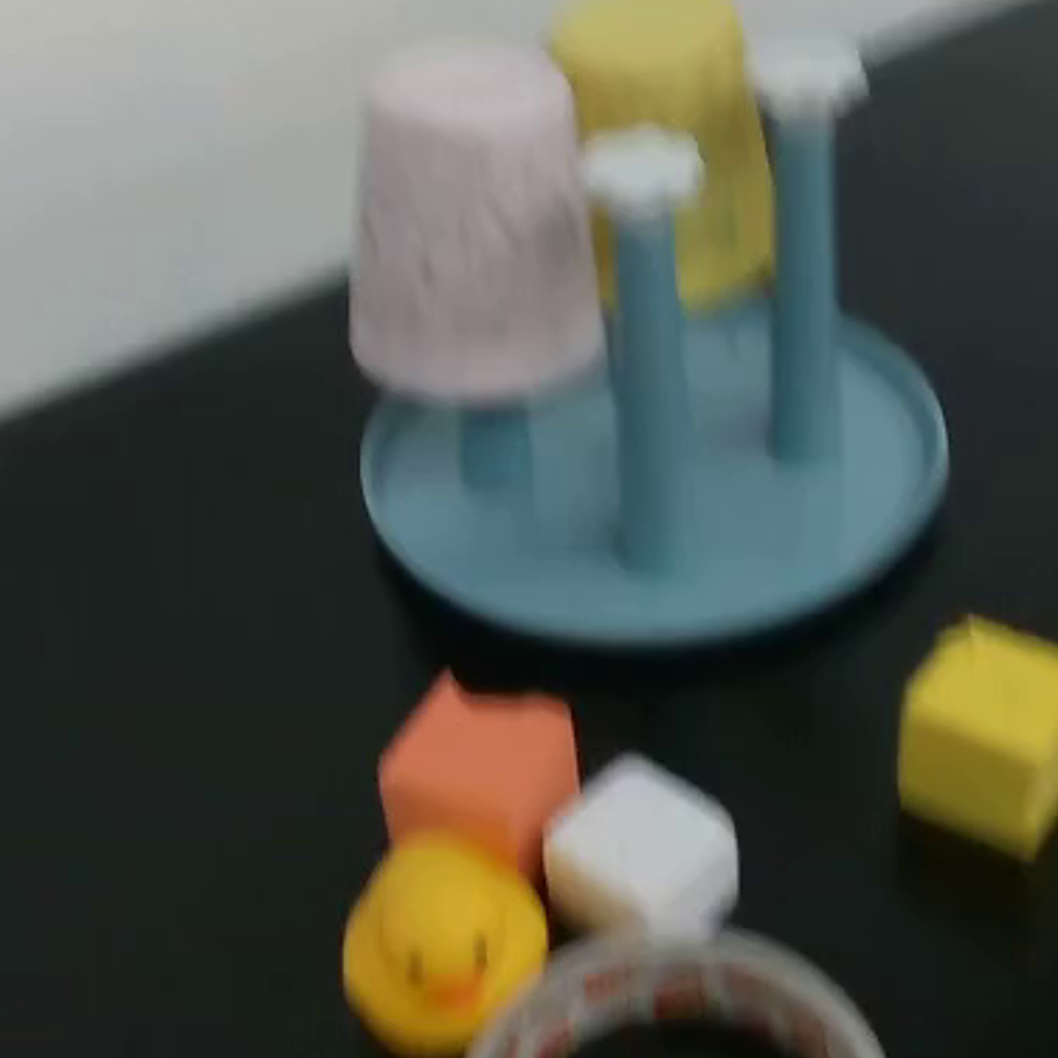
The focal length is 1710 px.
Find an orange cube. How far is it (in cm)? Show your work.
Location: (482, 766)
Edges: (391, 746), (573, 795)
Span in pixels = √((573 − 391)² + (795 − 746)²) = 188 px
Physical span ≈ 4.7 cm
Distance from the camera = focal length × physical span / span in pixels = 1710 × 4.7 / 188 = 42.8 cm
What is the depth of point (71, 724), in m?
0.49
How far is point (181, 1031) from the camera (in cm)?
40.3
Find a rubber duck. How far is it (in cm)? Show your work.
Location: (445, 941)
Edges: (362, 1018), (507, 868)
Span in pixels = √((507 − 362)² + (1018 − 868)²) = 209 px
Physical span ≈ 4.7 cm
Distance from the camera = focal length × physical span / span in pixels = 1710 × 4.7 / 209 = 38.5 cm
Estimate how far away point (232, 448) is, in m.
0.61
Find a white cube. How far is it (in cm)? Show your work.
Location: (637, 856)
Edges: (544, 844), (735, 844)
Span in pixels = 735 − 544 = 191 px
Physical span ≈ 4.5 cm
Distance from the camera = focal length × physical span / span in pixels = 1710 × 4.5 / 191 = 40.3 cm
